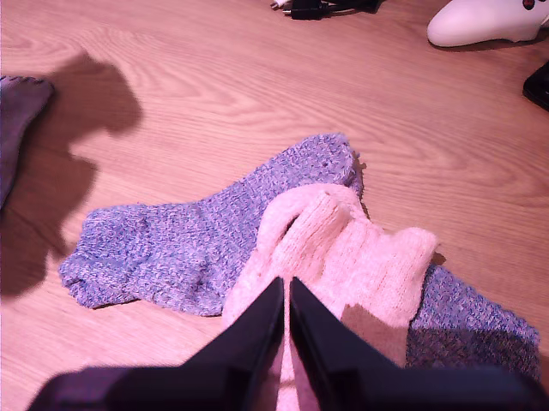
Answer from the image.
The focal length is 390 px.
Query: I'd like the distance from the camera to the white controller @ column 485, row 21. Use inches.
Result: 13.4 inches.
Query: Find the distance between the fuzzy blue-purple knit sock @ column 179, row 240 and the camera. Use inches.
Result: 11.2 inches.
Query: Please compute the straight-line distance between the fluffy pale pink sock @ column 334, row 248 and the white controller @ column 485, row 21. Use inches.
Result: 10.3 inches.
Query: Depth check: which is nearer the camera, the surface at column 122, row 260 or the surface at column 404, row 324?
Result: The surface at column 404, row 324.
